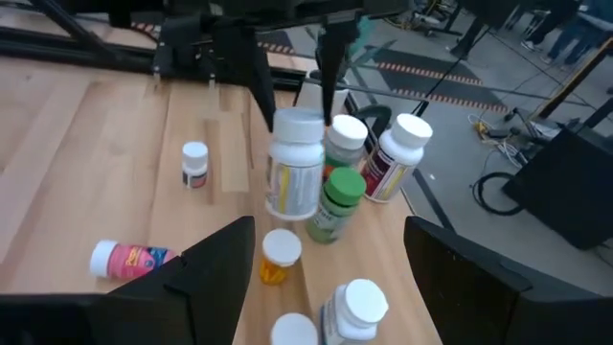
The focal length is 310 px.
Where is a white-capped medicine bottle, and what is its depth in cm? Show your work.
Pixel: (294, 172)
Opposite edges: (288, 221), (302, 108)
Size in the image = sqrt((302 - 288)^2 + (221 - 108)^2) = 114 px
Real size ≈ 10.1 cm
Depth = focal length * real size / size in the image = 310 * 10.1 / 114 = 27.5 cm
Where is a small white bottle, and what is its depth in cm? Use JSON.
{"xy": [356, 307], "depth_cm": 26.5}
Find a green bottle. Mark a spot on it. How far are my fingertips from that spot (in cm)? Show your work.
Where the fingertips would meet: at (334, 227), depth ≈ 10.9 cm
Green bottle: at (343, 190), depth ≈ 34.0 cm
Forward = object depth - fingertip depth = 34.0 - 10.9 = 23.1 cm
Right of the fingertips ≈ 3.2 cm
Down from the fingertips ≈ -0.1 cm
Distance = sqrt(forward^2 + right^2 + down^2) = sqrt(23.1^2 + 3.2^2 + (-0.1)^2) = 23.3 cm
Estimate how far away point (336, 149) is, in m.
0.39
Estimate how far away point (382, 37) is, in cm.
358.9
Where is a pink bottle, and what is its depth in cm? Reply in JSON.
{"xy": [122, 262], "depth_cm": 32.7}
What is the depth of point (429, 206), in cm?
180.0
